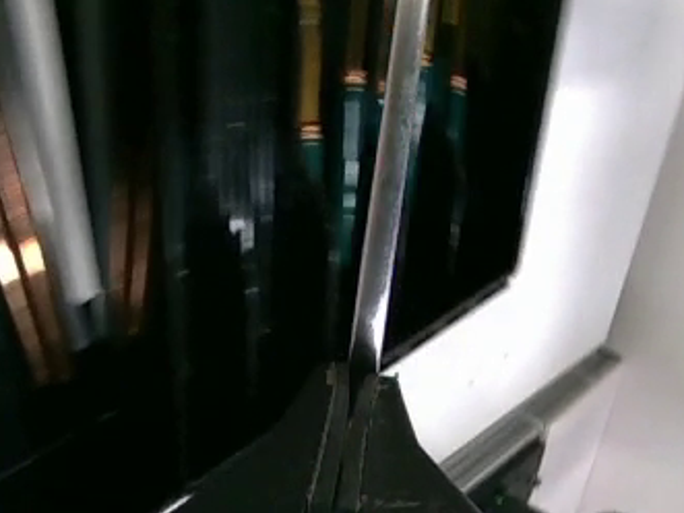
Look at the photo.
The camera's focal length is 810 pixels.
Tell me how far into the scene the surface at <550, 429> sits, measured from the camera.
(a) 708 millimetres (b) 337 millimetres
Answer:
(a) 708 millimetres
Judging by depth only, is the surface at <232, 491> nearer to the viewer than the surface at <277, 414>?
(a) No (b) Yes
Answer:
(b) Yes
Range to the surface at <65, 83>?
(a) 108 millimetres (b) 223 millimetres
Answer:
(b) 223 millimetres
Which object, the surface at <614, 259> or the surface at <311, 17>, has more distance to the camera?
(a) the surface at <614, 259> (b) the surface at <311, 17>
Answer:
(a) the surface at <614, 259>
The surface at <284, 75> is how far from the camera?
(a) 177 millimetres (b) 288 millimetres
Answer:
(b) 288 millimetres
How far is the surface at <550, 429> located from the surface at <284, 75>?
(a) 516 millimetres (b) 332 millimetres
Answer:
(a) 516 millimetres
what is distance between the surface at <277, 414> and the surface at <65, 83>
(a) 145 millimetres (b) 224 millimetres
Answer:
(a) 145 millimetres
